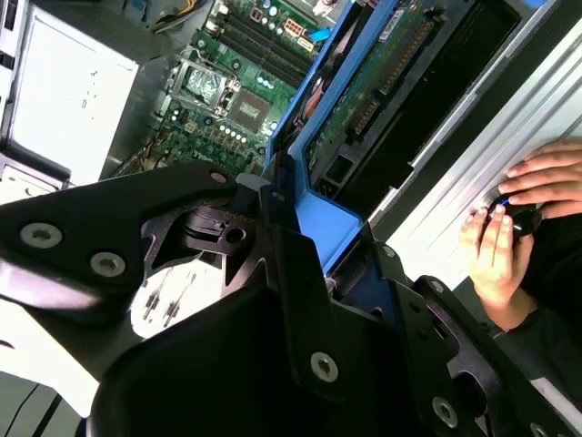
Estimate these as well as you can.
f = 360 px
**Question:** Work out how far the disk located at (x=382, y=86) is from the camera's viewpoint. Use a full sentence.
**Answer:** The image puts the disk located at (x=382, y=86) at a depth of 12.6 centimetres.

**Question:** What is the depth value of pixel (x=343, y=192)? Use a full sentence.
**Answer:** Pixel (x=343, y=192) is at a depth of 14.1 centimetres.

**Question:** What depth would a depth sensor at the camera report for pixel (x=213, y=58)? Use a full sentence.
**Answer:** From the lens, pixel (x=213, y=58) is about 40.3 centimetres away.

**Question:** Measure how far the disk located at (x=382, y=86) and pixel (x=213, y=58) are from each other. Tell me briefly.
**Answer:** Straight-line distance, the disk located at (x=382, y=86) to pixel (x=213, y=58): 32.9 centimetres.

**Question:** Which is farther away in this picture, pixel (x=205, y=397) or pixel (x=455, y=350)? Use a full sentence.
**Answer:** Depth comparison of pixel (x=205, y=397) and pixel (x=455, y=350): the farther is pixel (x=455, y=350).

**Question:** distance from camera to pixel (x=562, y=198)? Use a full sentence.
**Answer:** In this image, the depth of pixel (x=562, y=198) is roughly 45.3 centimetres.

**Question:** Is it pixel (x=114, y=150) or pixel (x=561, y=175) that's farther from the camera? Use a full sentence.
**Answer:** Of pixel (x=114, y=150) and pixel (x=561, y=175), the camera is farther from pixel (x=561, y=175).

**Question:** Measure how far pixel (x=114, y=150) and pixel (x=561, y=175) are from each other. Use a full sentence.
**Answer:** distance from pixel (x=114, y=150) to pixel (x=561, y=175) is roughly 52.1 centimetres

